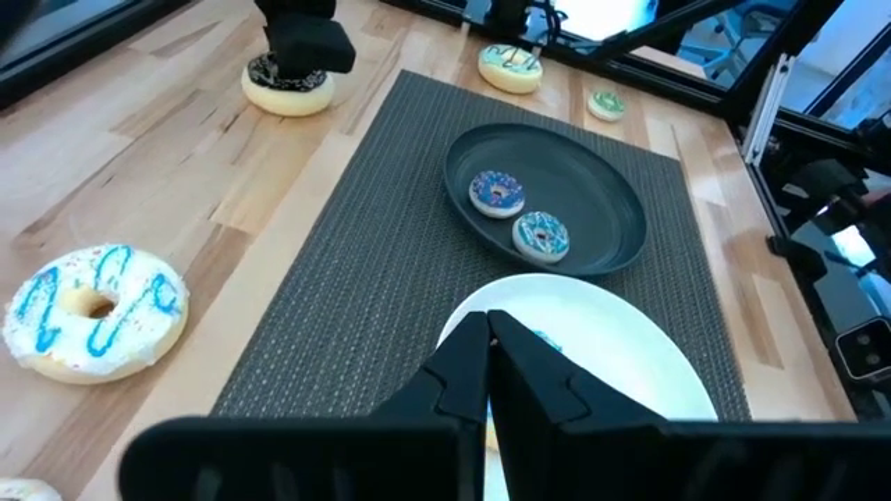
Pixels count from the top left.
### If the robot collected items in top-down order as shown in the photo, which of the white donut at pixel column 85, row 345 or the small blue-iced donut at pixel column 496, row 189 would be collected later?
the white donut

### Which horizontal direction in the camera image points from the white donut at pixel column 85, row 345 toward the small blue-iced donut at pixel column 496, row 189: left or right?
right

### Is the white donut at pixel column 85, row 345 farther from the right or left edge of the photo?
right

